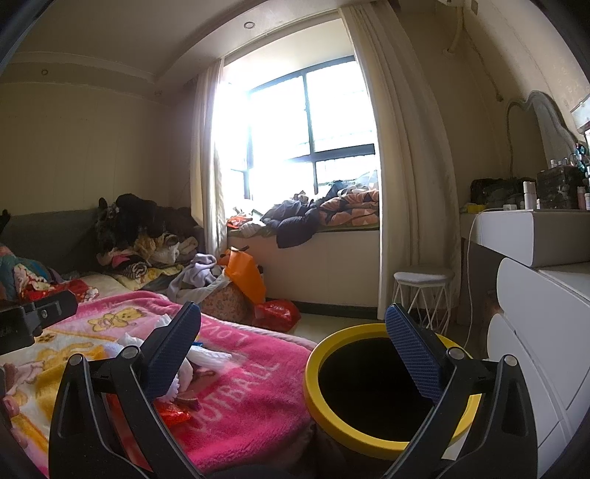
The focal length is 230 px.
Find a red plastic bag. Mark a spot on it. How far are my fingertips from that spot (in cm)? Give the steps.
Where the fingertips would meet: pixel (295, 304), depth ≈ 12.9 cm
Red plastic bag: pixel (279, 315), depth ≈ 155.7 cm
Ahead = object depth − fingertip depth = 155.7 − 12.9 = 142.8 cm
Right of the fingertips ≈ -10.3 cm
Down from the fingertips ≈ 48.9 cm
Distance = √(ahead² + right² + down²) = √(142.8² + (-10.3)² + 48.9²) = 151.3 cm
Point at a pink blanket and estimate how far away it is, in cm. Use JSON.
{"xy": [253, 403], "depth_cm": 26.3}
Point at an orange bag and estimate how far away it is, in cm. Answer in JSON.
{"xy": [240, 270], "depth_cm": 163.8}
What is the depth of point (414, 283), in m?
0.971
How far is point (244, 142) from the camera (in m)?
2.737
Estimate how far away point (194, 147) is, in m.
1.968
